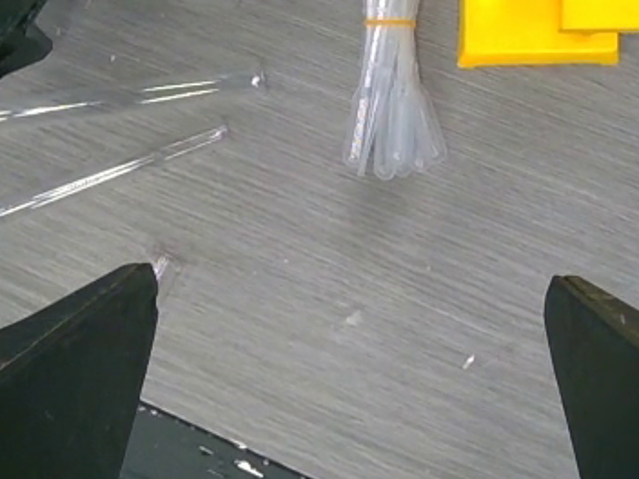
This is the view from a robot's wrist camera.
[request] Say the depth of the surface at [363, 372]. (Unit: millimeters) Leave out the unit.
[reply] 385
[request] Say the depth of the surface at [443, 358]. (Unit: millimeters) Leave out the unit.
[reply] 376
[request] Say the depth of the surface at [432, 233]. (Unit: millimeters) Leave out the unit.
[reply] 368
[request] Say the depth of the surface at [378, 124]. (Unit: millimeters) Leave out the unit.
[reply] 343
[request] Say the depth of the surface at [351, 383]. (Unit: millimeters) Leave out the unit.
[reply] 387
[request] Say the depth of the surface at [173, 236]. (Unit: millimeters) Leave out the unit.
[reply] 393
